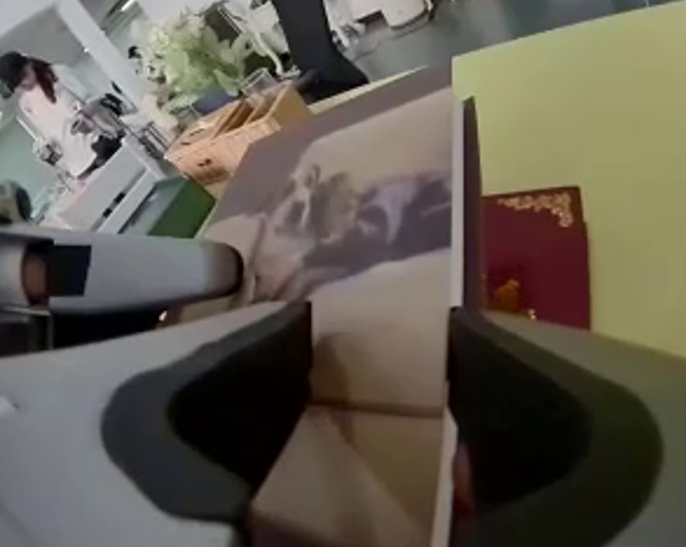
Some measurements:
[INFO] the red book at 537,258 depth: 24.0 centimetres
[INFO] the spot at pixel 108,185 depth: 107.9 centimetres
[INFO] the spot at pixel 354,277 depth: 12.3 centimetres
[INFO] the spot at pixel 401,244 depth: 11.8 centimetres
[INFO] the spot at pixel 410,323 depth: 11.2 centimetres
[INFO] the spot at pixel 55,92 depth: 144.7 centimetres
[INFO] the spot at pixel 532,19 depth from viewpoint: 162.8 centimetres
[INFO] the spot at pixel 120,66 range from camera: 358.2 centimetres
